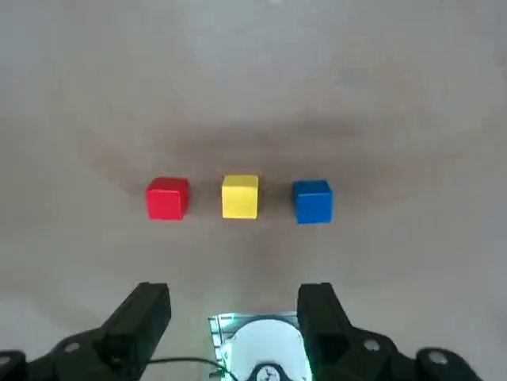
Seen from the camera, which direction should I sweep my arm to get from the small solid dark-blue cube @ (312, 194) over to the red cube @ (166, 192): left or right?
Left.
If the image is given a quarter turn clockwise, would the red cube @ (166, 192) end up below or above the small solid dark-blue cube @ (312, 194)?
Above.
